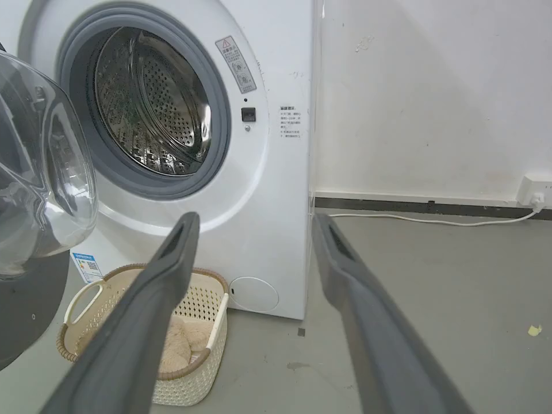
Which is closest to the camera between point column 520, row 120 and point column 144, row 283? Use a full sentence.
Between point column 520, row 120 and point column 144, row 283, the lens is nearest to point column 144, row 283.
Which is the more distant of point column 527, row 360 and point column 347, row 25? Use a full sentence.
Ranking point column 527, row 360 and point column 347, row 25 by depth, the farther comes out as point column 347, row 25.
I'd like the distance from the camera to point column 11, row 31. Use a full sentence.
The picture puts point column 11, row 31 at a depth of 418mm.
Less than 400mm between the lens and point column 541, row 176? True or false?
false
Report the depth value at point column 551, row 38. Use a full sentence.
From the lens, point column 551, row 38 is about 754mm away.
